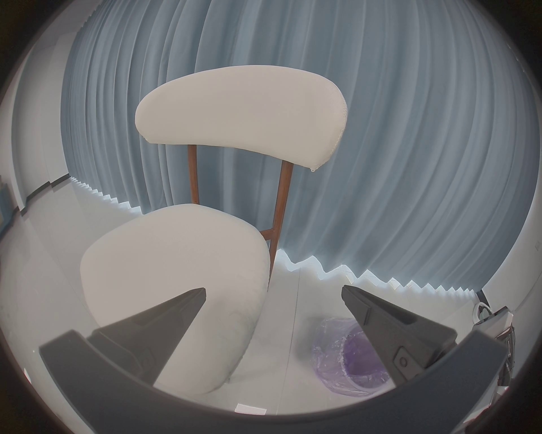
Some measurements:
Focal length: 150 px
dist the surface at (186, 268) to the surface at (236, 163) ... 41.6 cm.
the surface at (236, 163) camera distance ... 52.8 cm.
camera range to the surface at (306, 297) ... 68.3 cm.
